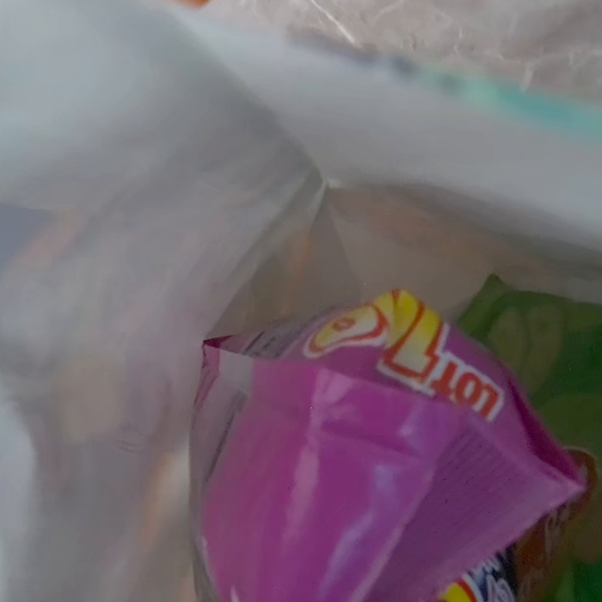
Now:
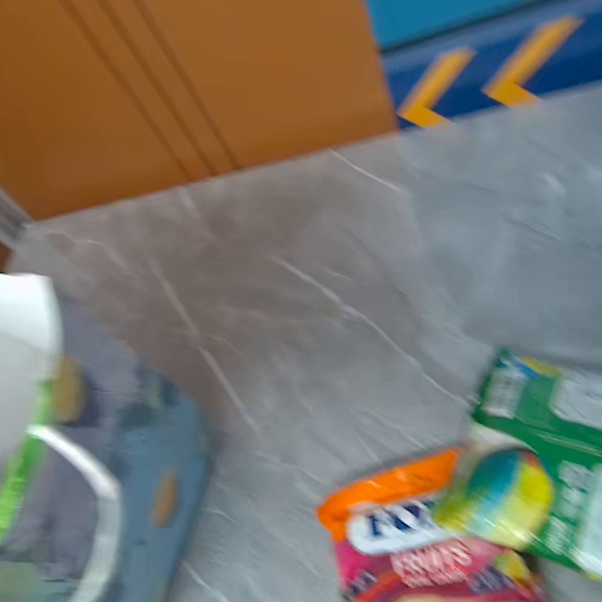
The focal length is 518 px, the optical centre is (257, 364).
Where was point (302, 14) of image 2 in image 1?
out of view
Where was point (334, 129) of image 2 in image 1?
out of view
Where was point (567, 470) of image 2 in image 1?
out of view
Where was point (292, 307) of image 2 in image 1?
out of view
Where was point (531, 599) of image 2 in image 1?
out of view
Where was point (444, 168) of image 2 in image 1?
out of view
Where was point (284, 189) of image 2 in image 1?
out of view
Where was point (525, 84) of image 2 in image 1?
out of view
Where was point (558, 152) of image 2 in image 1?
out of view
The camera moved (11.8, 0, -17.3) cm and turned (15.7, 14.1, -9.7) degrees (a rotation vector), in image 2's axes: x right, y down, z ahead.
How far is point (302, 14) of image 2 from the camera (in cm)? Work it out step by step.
Match in image 1: out of view, so can't triangulate
Estimated depth ≈ 48.8 cm
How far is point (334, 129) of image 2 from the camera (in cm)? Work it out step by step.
Match in image 1: out of view, so can't triangulate
Estimated depth ≈ 58.9 cm
